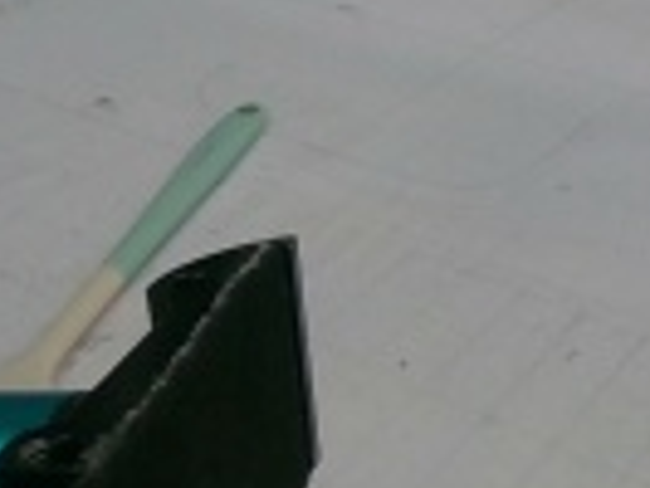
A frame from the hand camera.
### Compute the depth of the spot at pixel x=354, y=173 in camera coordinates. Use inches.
About 14.4 in

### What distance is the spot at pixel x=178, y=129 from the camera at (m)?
About 0.402 m

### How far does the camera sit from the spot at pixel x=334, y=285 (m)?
About 0.314 m

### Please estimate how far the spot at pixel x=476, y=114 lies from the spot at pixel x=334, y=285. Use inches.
About 4.4 in

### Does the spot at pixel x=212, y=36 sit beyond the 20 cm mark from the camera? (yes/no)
Yes

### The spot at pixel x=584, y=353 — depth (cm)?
About 27.5 cm

